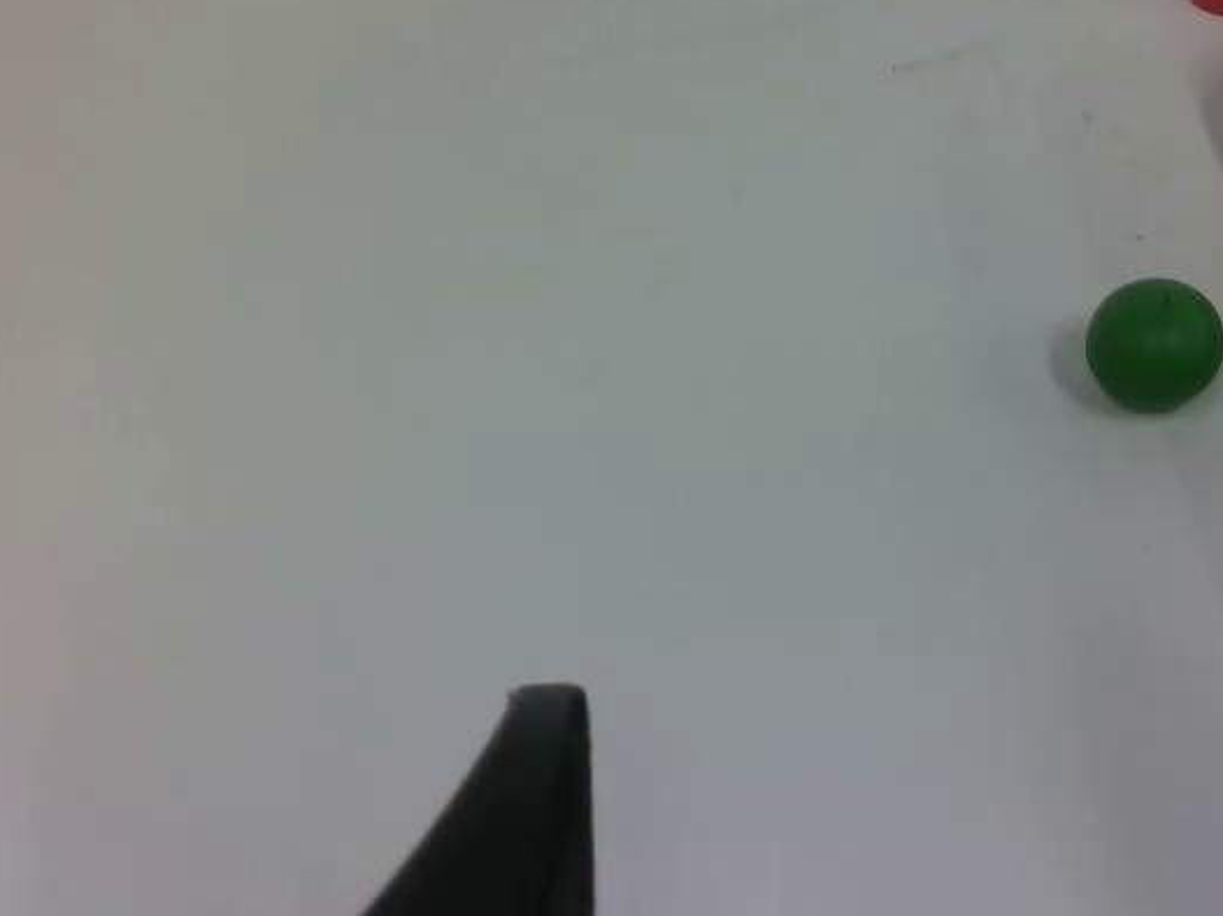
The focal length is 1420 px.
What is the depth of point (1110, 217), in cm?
55.0
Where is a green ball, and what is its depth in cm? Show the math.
Pixel: (1152, 347)
Endpoints: (1156, 277), (1156, 412)
Size in the image = 412 − 277 = 135 px
True size ≈ 4.5 cm
Distance from the camera = focal length × true size ÷ size in the image = 1420 × 4.5 ÷ 135 = 47.3 cm
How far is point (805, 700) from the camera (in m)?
0.421
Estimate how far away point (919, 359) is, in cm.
50.6
